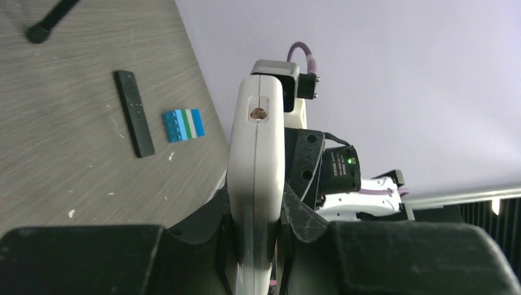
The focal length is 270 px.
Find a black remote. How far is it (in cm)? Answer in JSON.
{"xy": [123, 77], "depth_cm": 44.4}
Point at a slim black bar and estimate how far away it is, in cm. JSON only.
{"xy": [39, 32], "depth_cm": 31.5}
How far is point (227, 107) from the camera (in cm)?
80.5
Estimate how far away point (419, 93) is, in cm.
71.7
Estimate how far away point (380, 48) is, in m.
0.68
